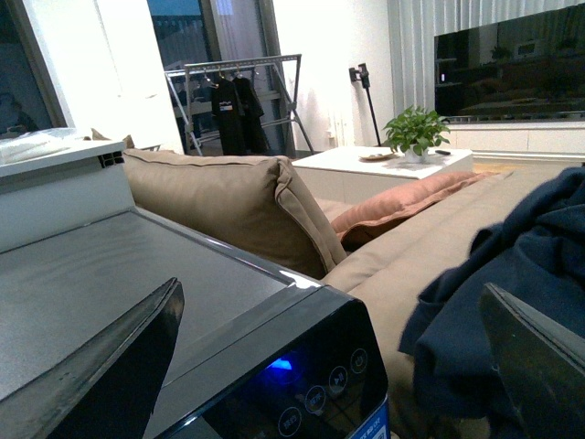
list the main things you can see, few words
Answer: sofa, cushions, dark blue fabric, clothes rack, potted plant, TV, grey appliance-like object with black panel
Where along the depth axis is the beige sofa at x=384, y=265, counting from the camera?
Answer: 23.0 inches
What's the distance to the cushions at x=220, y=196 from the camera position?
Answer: 27.4 inches
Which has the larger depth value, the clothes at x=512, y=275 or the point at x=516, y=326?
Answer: The clothes at x=512, y=275
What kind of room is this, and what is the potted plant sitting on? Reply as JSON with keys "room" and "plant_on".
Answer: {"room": "living room", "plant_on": "low white cabinet or table"}
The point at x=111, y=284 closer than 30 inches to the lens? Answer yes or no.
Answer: Yes
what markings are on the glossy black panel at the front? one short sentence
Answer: It has a row of white circled icons and a glowing blue spot.
